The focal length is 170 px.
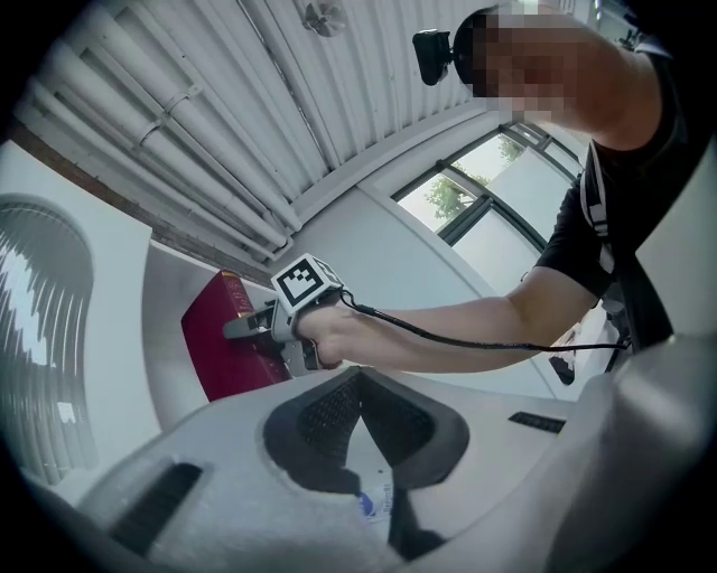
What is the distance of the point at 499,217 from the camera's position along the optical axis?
1302 millimetres

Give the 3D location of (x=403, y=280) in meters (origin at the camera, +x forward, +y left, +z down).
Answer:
(1.052, -0.288, -0.026)

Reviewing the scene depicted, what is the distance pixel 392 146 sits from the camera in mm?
1255

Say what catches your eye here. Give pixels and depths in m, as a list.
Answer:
- book [213,347]: 0.230 m

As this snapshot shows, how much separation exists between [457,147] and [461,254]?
58.11 inches

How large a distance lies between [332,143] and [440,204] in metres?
1.14

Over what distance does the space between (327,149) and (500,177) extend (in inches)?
74.65

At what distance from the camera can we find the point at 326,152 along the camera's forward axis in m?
1.16

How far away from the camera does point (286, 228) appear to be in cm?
115.0

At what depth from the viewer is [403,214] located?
1183 millimetres

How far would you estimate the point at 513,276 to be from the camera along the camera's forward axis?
115.2 cm

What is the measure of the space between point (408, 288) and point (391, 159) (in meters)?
1.23

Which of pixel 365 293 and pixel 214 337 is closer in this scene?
pixel 214 337

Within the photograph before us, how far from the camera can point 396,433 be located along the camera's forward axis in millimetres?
71

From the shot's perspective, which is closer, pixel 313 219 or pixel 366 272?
pixel 366 272

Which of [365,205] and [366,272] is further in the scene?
[365,205]

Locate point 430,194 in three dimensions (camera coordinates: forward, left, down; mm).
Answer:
(1555, -747, -938)

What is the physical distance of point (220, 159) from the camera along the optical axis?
497mm
